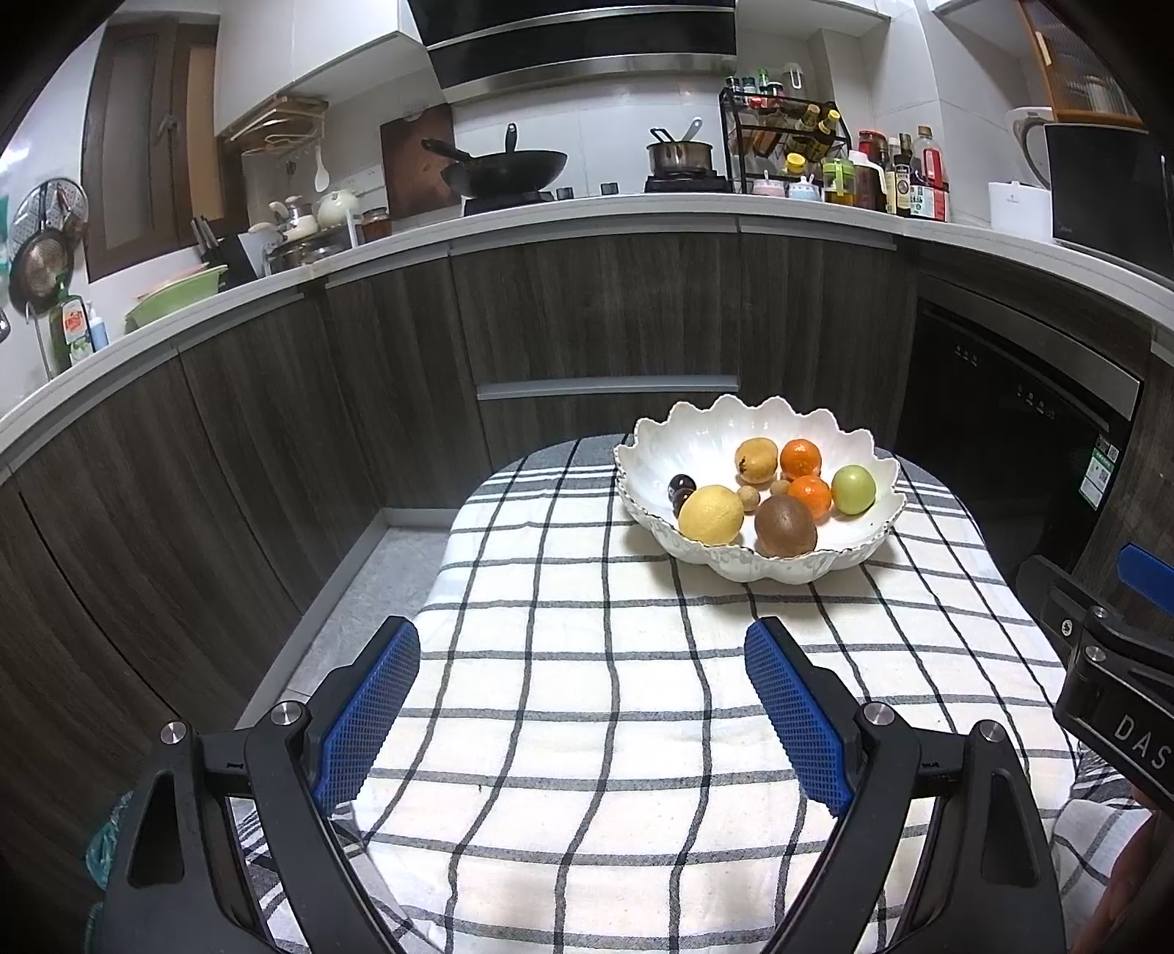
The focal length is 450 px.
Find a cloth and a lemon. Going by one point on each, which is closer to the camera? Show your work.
Cloth: pixel (580, 776), depth: about 23.8 cm
Lemon: pixel (711, 514), depth: about 36.4 cm
Comparison: 23.8 < 36.4
Closer: cloth
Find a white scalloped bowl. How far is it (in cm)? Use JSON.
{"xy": [698, 442], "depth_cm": 50.6}
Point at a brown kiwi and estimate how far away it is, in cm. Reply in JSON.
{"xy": [784, 528], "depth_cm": 34.4}
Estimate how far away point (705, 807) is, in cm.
21.0
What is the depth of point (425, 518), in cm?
125.4
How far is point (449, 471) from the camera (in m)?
1.143
